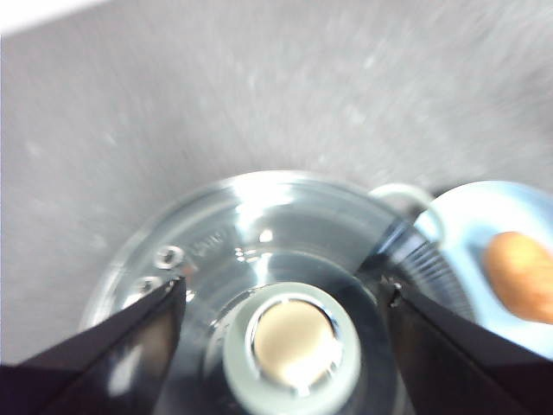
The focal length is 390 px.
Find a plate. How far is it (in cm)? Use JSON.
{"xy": [477, 211], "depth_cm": 42.6}
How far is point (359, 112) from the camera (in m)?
0.487
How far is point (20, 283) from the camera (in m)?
0.390
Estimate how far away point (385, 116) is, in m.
0.486
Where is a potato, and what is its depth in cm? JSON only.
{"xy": [517, 263], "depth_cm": 35.0}
